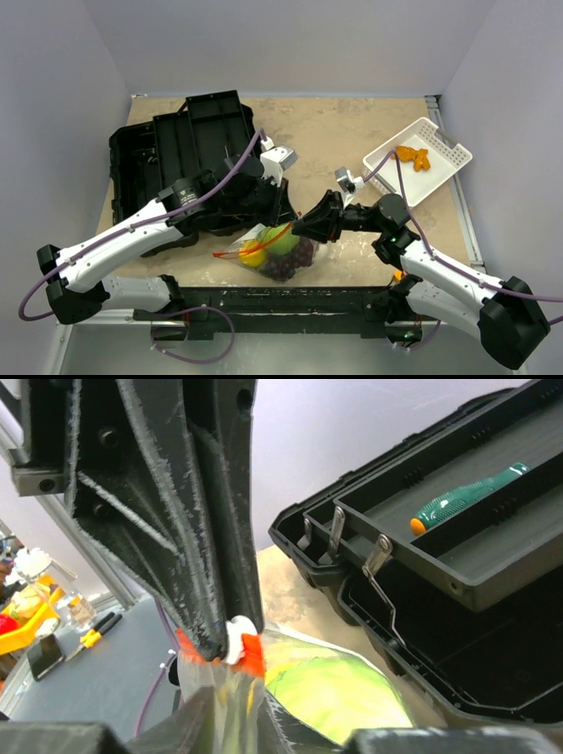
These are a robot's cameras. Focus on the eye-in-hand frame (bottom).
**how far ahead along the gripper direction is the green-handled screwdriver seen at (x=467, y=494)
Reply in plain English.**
In the gripper's forward direction, the gap from the tips to the green-handled screwdriver seen at (x=467, y=494) measures 14.1 cm.

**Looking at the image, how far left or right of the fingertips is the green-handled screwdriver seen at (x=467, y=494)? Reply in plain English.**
The sideways correction needed to align the end effector with the green-handled screwdriver seen at (x=467, y=494) is 16.0 cm right.

